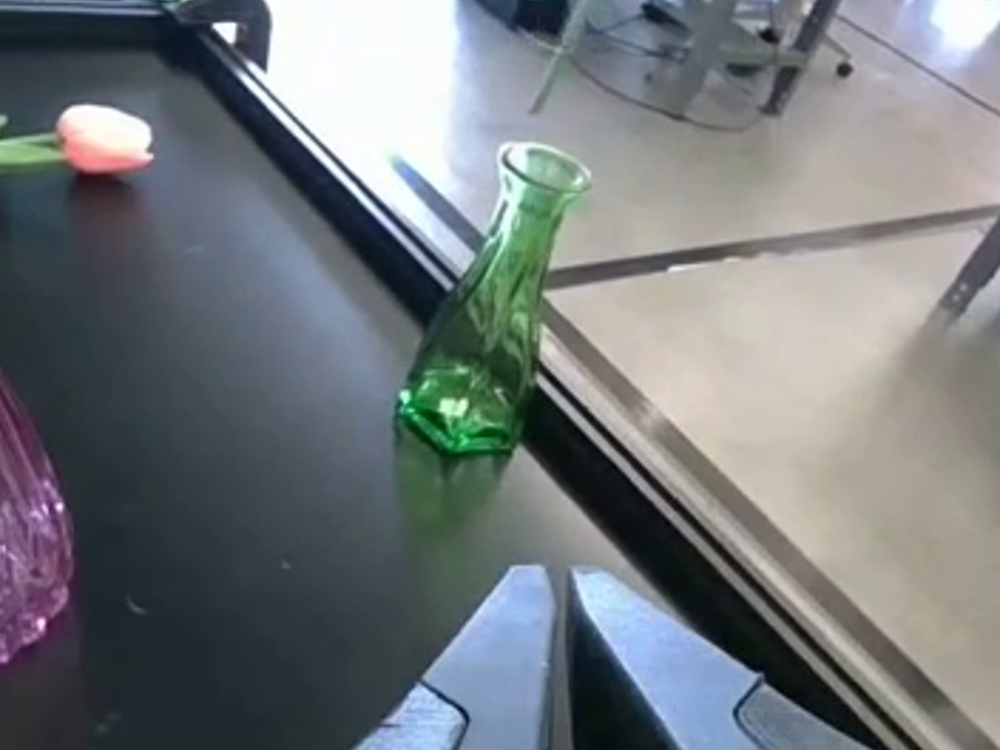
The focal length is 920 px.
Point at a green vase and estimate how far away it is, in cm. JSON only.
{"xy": [467, 390], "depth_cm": 40.0}
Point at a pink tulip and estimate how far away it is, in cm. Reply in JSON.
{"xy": [106, 137], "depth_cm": 47.2}
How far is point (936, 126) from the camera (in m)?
3.896
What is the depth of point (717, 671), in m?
0.076
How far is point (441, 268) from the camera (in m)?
0.484
